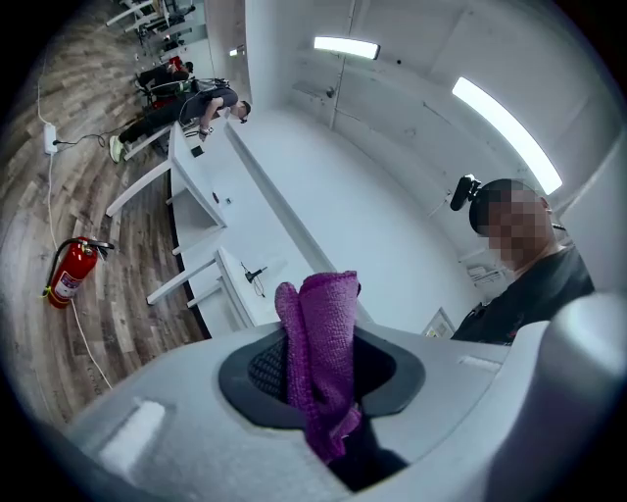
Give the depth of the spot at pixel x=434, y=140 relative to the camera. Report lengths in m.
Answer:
1.300 m
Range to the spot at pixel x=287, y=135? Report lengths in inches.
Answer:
83.2 in
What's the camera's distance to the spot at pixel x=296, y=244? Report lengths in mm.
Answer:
1561 mm
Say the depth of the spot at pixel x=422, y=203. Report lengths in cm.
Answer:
172.7 cm
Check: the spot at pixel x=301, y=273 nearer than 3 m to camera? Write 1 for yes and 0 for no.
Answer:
1
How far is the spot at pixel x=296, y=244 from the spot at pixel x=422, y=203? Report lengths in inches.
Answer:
69.4 in
